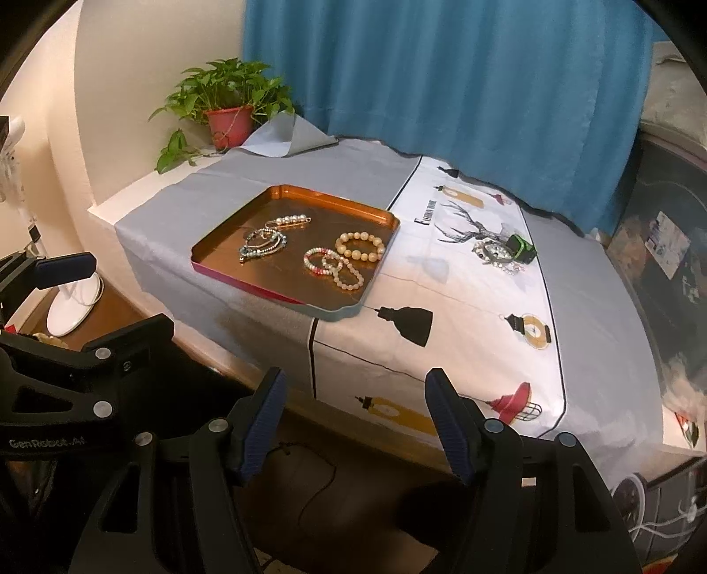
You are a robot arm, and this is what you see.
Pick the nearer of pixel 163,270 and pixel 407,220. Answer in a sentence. Pixel 163,270 is in front.
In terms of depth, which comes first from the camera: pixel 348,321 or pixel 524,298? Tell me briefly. Looks like pixel 348,321.
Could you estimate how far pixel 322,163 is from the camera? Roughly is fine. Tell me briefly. Somewhere near 625 millimetres.
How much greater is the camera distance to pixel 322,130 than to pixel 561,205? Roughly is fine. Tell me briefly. Around 189 millimetres, I think.
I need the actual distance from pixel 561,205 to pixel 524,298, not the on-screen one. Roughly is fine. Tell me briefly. Close to 461 millimetres.
